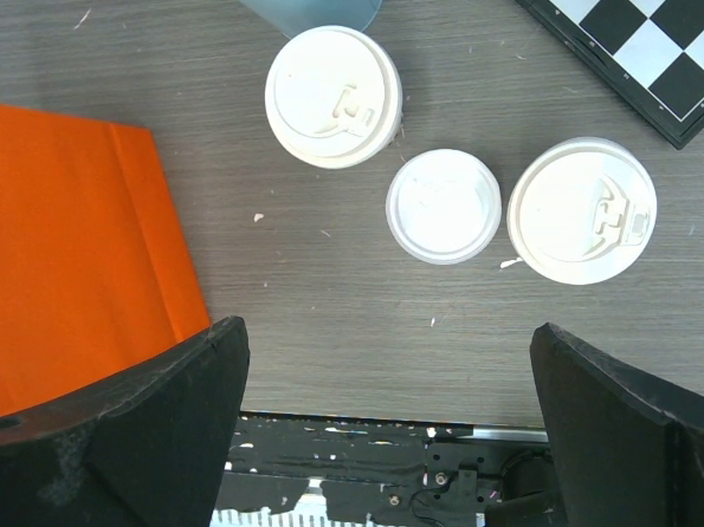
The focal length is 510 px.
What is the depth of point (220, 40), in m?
0.447
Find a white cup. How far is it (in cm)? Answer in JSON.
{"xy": [333, 83], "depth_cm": 32.1}
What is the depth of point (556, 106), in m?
0.414
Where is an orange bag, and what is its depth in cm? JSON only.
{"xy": [51, 286], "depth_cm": 32.7}
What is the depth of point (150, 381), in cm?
9.4
